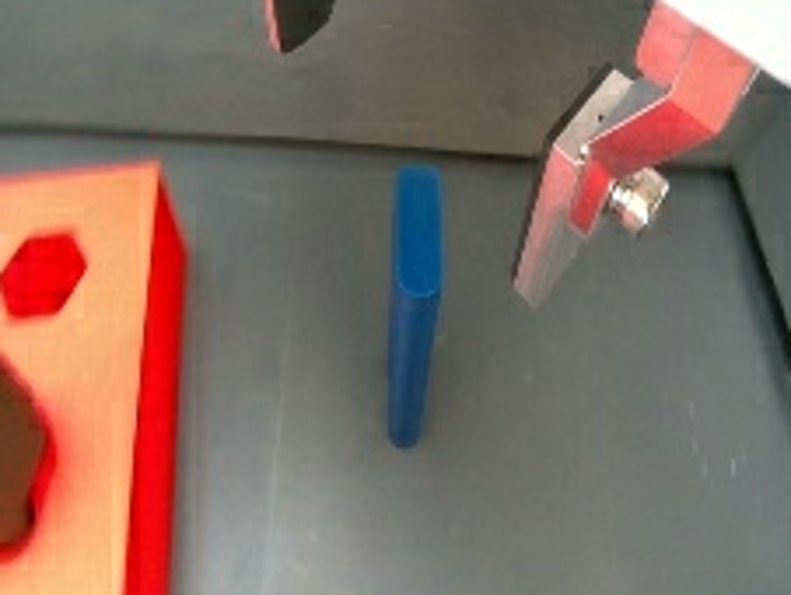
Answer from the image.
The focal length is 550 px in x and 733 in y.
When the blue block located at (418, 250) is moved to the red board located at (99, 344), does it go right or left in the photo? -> left
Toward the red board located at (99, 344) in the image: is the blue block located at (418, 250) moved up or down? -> down
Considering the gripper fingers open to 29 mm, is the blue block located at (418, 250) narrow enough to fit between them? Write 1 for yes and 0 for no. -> 1
